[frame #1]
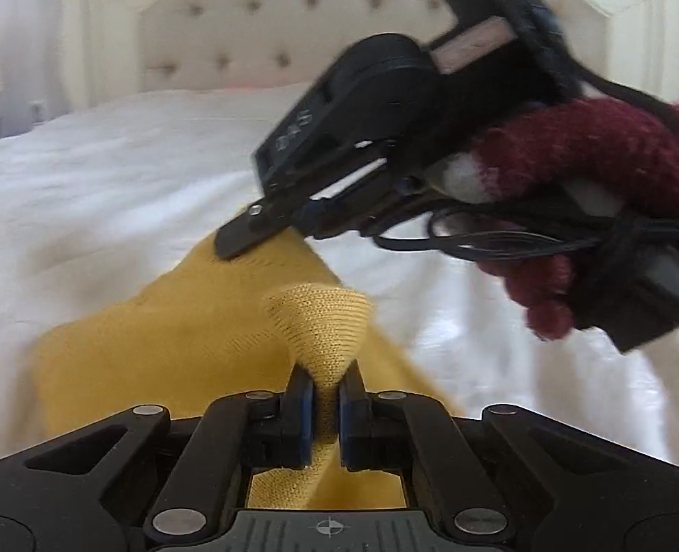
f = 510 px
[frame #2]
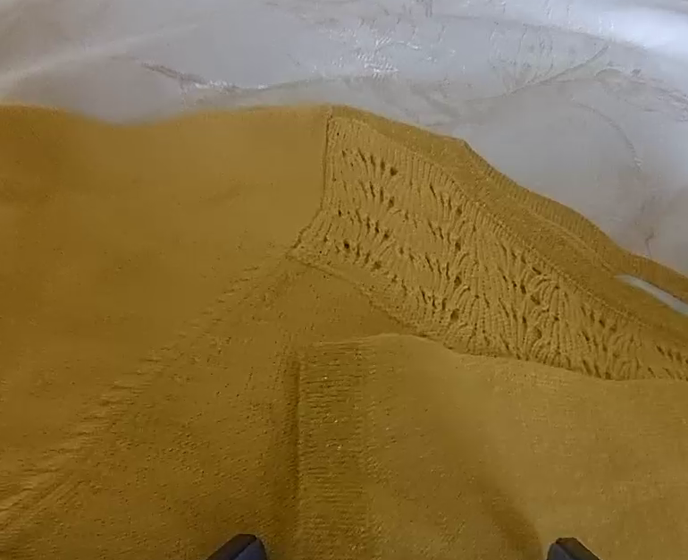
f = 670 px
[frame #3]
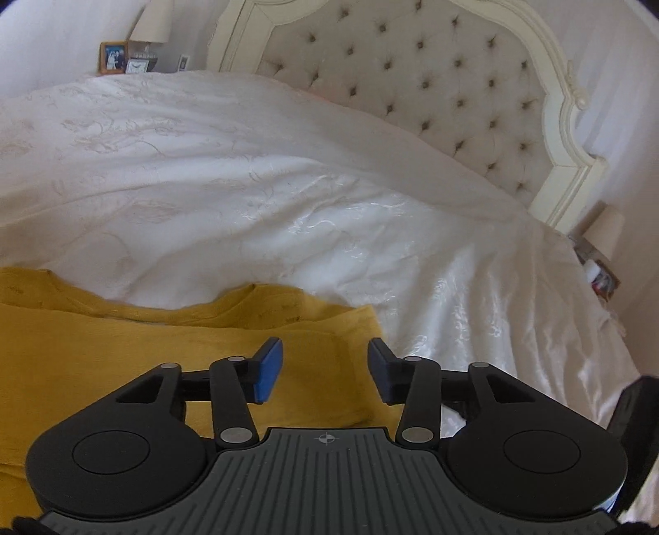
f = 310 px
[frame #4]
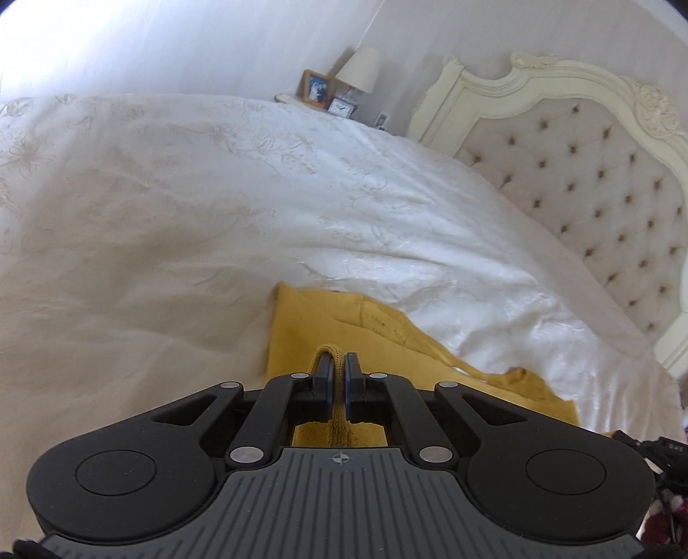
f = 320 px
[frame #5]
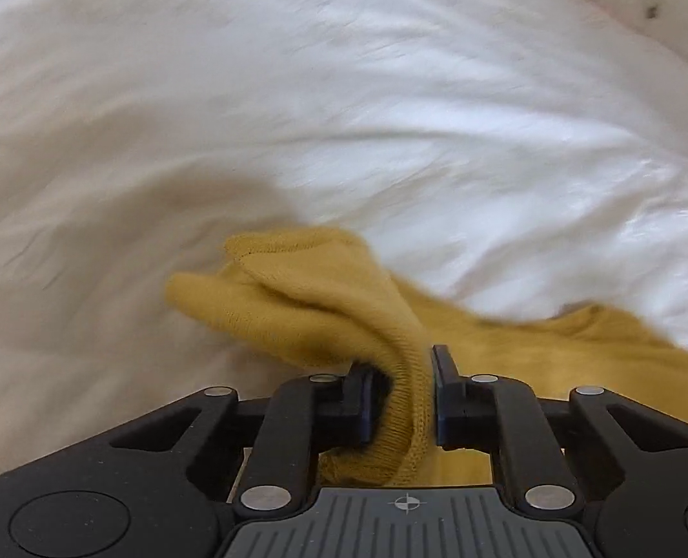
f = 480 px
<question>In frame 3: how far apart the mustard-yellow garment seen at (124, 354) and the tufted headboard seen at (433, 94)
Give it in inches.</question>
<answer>48.1 in</answer>
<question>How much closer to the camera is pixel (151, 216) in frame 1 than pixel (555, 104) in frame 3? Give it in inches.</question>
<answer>11.1 in</answer>
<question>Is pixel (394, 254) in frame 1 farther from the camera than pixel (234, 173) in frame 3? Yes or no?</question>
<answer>Yes</answer>
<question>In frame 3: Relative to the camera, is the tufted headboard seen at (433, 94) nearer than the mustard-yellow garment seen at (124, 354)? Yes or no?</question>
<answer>No</answer>
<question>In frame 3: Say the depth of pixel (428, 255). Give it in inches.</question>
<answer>18.3 in</answer>
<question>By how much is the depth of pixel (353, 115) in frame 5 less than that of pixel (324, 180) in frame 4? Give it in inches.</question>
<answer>3.4 in</answer>
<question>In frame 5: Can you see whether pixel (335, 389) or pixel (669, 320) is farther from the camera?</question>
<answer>Pixel (669, 320)</answer>
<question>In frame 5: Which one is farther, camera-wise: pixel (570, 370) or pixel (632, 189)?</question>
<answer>Pixel (632, 189)</answer>
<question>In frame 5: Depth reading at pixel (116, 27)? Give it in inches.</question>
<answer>14.3 in</answer>
